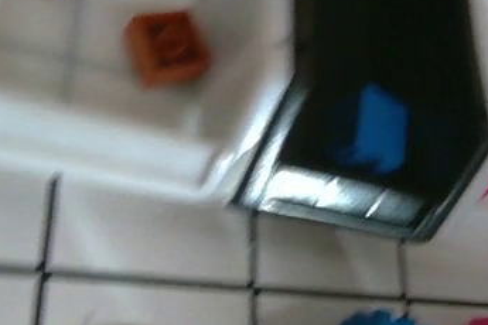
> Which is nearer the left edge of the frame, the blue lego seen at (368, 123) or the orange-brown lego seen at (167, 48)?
the orange-brown lego
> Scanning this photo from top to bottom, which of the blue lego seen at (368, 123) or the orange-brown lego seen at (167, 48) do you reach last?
the blue lego
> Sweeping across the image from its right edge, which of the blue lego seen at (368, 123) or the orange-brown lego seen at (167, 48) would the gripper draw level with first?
the blue lego
